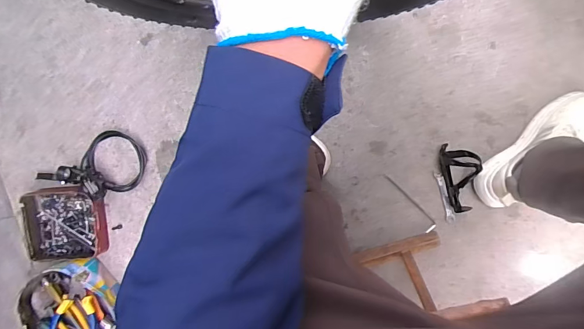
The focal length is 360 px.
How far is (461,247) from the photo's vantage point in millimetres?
785

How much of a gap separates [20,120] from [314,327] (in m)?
0.811

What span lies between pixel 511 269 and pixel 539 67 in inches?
17.14

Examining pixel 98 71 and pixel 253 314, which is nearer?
pixel 253 314

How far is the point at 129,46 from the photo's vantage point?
29.47 inches

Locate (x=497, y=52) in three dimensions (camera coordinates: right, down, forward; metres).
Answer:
(0.416, -0.227, 0.730)

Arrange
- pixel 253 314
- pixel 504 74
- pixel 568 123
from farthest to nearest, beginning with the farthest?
1. pixel 504 74
2. pixel 568 123
3. pixel 253 314

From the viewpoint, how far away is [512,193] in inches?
26.32

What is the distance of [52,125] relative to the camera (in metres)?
0.823

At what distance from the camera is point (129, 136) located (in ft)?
2.618

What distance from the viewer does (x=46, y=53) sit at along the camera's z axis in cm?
73.3

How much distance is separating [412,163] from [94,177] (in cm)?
68.7

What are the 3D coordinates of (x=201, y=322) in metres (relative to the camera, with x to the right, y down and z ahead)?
(-0.046, 0.081, 0.184)

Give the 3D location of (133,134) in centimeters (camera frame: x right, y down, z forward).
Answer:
(-35.2, -6.6, 80.0)

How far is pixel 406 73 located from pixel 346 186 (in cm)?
26.9

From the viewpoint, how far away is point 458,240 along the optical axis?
78.2 cm

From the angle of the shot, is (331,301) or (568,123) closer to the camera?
(331,301)

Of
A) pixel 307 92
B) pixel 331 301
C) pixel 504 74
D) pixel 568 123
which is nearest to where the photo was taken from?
pixel 307 92

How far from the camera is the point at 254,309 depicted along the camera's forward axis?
0.202 m

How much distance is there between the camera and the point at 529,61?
0.739 metres

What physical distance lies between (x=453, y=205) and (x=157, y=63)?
0.702 meters

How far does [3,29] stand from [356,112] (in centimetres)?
74.6
